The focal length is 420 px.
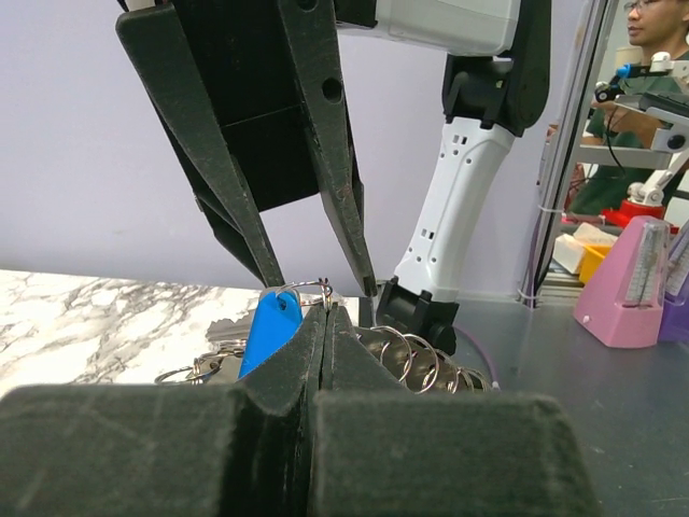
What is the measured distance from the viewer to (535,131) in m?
0.697

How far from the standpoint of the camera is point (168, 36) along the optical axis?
0.144 metres

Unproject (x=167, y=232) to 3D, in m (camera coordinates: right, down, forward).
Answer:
(-0.338, -0.059, 0.789)

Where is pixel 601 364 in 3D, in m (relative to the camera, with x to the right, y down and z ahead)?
(0.381, 0.152, 0.627)

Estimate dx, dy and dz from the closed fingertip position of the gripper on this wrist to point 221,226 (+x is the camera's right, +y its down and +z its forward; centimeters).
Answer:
(-5.5, -3.7, 5.5)

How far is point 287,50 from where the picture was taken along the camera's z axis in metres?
0.158

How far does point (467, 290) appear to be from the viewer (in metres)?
0.811

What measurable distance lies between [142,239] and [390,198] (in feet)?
1.549

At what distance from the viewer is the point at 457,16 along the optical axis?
0.335 m

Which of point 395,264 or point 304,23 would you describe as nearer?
point 304,23

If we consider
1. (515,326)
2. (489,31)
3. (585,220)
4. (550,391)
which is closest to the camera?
(489,31)

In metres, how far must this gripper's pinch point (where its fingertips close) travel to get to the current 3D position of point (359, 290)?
0.680

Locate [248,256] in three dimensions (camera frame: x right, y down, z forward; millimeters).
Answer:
(-46, -3, 195)

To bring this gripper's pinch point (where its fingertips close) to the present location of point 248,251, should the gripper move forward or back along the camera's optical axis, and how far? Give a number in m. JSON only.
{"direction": "forward", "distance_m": 0.046}

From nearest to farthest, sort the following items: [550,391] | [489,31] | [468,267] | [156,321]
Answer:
[489,31] < [550,391] < [156,321] < [468,267]

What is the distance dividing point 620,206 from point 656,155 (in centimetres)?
67.0

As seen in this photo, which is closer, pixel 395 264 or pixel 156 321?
pixel 156 321

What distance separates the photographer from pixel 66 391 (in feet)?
0.113

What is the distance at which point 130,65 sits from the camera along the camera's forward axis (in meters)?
0.682

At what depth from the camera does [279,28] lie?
0.159 meters

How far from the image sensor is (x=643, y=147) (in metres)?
0.726

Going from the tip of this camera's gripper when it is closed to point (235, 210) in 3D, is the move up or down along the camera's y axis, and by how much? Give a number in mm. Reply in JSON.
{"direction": "up", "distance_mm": 39}

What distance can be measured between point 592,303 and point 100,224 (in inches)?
35.15

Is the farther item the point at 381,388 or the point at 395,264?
the point at 395,264

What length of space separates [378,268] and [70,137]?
59.6 centimetres

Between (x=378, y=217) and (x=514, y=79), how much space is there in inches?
15.74

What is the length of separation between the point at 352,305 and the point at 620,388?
41.8 cm
